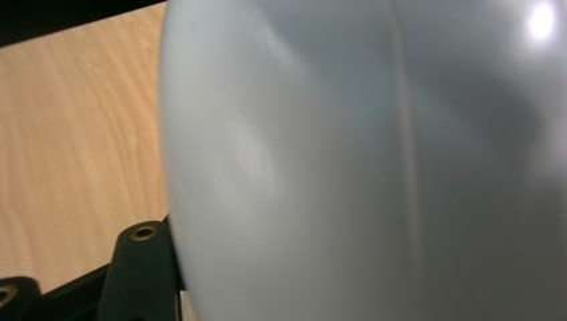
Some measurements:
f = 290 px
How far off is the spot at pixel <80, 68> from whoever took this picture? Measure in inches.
13.7 inches.

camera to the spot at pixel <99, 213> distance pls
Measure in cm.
23.8 centimeters.

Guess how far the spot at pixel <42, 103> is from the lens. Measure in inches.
12.3 inches.

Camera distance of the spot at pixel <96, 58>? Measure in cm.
36.1 centimeters.

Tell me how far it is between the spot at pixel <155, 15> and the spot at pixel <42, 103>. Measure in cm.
20.0 centimeters.

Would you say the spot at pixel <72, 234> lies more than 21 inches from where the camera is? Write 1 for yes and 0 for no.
0

